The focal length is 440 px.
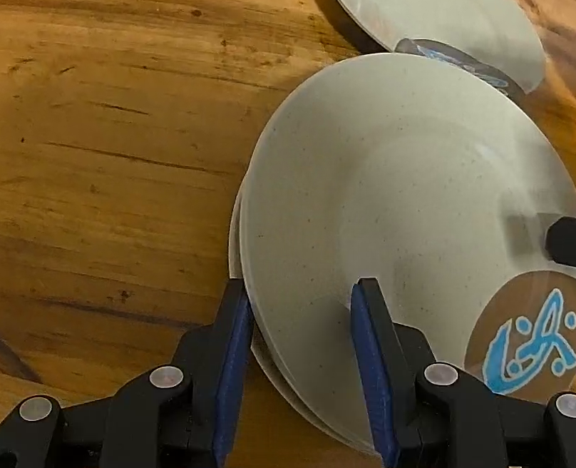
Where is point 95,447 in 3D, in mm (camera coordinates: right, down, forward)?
(-35, 40, 68)

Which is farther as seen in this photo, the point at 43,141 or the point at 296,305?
the point at 43,141

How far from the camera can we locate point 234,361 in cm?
9.1

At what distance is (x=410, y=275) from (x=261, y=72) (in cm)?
11.1

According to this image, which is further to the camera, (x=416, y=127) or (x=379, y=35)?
(x=379, y=35)

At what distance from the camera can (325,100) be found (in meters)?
0.145

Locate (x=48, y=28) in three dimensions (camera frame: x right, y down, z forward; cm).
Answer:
(-11.6, -9.5, 17.1)

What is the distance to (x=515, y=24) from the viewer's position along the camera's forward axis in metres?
0.238

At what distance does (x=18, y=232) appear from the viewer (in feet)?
0.450

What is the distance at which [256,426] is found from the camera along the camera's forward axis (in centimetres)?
13.5

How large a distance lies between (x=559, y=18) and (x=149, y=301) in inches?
15.43

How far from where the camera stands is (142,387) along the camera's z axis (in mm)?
77

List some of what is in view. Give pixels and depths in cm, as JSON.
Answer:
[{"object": "pale green plate", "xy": [393, 187], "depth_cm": 15.5}, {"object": "round wooden table", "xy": [51, 59], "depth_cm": 16.5}, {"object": "matching green plate", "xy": [433, 2], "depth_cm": 23.3}]

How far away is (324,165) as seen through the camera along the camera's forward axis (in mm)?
143

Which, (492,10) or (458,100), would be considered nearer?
(458,100)

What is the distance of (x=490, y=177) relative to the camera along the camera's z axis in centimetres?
16.6

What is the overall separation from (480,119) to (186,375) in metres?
0.153

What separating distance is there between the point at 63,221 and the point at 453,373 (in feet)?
0.437
